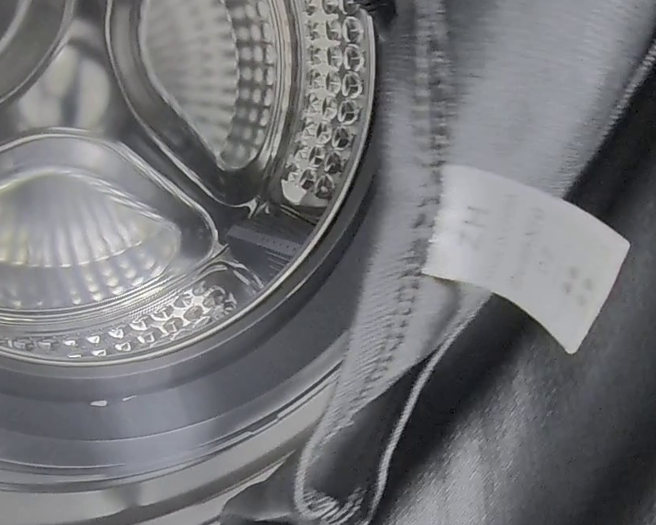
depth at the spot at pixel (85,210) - 396 mm
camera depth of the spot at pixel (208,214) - 496 mm
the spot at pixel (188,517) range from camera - 216 mm
